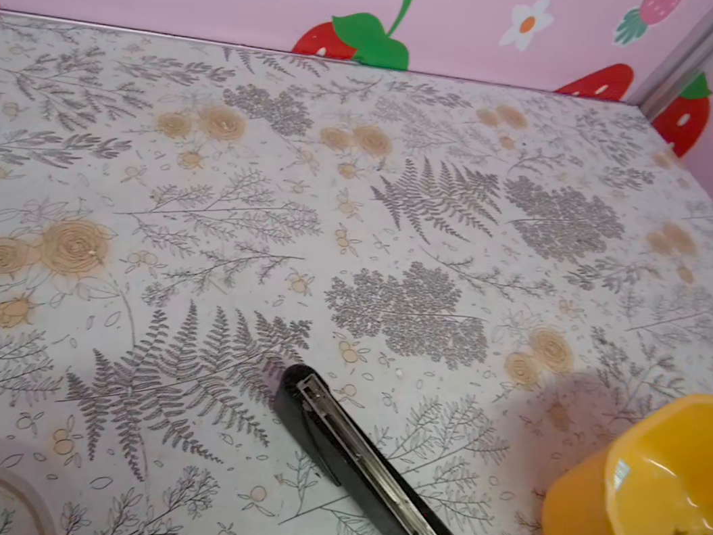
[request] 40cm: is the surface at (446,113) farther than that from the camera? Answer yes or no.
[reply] Yes
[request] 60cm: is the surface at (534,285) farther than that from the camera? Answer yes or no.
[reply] No
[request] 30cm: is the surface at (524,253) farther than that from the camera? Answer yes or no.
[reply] Yes
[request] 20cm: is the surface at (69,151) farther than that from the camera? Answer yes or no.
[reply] Yes
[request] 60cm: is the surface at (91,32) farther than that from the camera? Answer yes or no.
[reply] No
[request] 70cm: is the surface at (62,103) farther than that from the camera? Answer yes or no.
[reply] No
